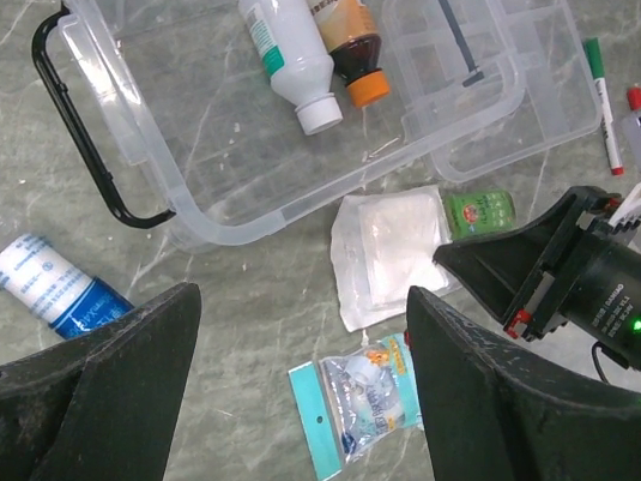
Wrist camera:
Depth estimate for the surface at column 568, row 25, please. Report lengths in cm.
It's about 44.0 centimeters away.

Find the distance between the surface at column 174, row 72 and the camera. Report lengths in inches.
12.4 inches.

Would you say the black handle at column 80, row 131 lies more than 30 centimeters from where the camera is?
no

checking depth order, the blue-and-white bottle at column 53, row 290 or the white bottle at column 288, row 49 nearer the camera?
The closer one is the blue-and-white bottle.

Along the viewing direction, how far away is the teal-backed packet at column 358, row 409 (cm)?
33.4 centimeters or so.

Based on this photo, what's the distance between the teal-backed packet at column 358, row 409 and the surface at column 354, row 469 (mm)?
Close to 47 millimeters.

